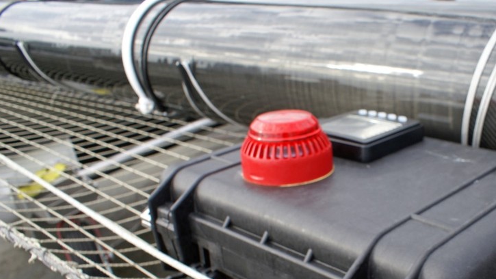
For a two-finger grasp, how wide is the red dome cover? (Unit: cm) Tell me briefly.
Just about 9.6 centimetres.
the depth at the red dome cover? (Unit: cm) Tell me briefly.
Close to 83.6 centimetres.
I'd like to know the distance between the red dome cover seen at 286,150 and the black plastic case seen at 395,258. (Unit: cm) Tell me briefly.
Roughly 19.3 centimetres in a straight line.
